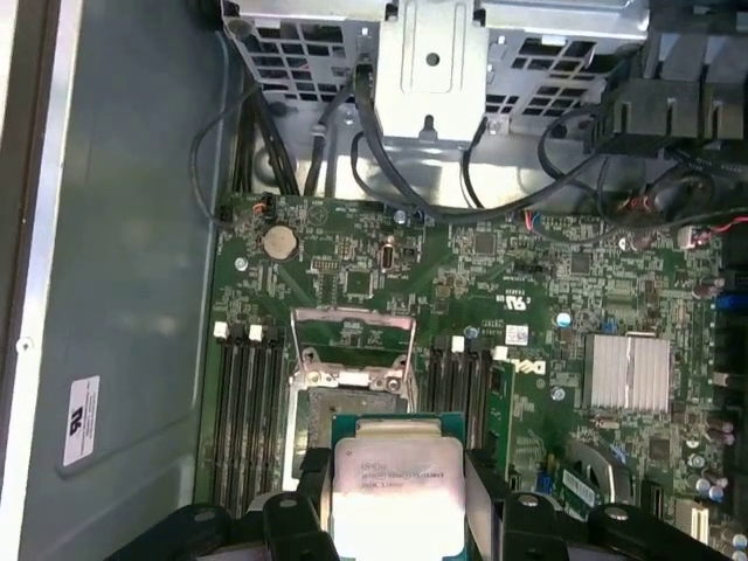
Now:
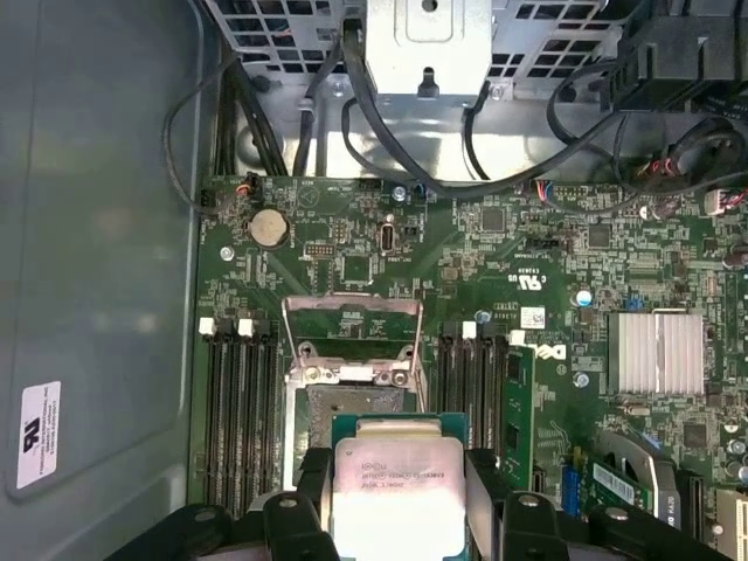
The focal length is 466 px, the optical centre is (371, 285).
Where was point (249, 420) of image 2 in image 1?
[255, 416]
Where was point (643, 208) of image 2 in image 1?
[622, 240]
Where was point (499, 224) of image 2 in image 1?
[490, 249]
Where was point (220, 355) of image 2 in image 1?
[231, 357]
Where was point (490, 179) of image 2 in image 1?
[484, 207]
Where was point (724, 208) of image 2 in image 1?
[695, 243]
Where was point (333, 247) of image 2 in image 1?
[338, 262]
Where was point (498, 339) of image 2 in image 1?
[484, 353]
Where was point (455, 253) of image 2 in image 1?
[448, 273]
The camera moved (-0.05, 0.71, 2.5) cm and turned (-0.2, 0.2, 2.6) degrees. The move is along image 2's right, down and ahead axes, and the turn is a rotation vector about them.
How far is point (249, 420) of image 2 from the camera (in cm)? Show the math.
Match in image 1: (255, 416)
Lens distortion: small
Without the rotation = (255, 416) rotated by (0.2, -0.2, -2.6) degrees = (259, 420)
Parallax in x = 259 − 249 = 10 px
Pixels from centre = 259 − 371 = -112 px
Depth = (focal length × move right − pixels from centre × move ahead) / parallax = (466 × (-0.05) − (-112) × 2.5) / 10 = (-23.3 − (-280)) / 10 = 256.7 / 10 = 25.7 cm
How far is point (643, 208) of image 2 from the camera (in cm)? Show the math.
Match in image 1: (622, 240)
Lens distortion: small
Without the rotation = (622, 240) rotated by (0.2, -0.2, -2.6) degrees = (618, 227)
Parallax in x = 618 − 643 = -25 px
Pixels from centre = 618 − 371 = 247 px
Depth = (focal length × move right − pixels from centre × move ahead) / parallax = (466 × (-0.05) − 247 × 2.5) / (-25) = (-23.3 − 617.5) / (-25) = -640.8 / (-25) = 25.6 cm
